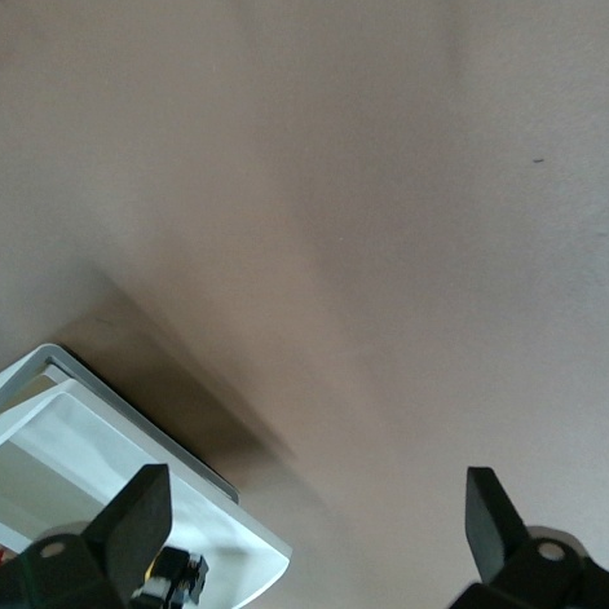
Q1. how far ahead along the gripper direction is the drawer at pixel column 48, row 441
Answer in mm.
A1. Roughly 306 millimetres.

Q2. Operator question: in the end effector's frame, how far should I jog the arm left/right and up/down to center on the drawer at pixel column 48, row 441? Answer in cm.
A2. Left by 28.0 centimetres; down by 9.7 centimetres.

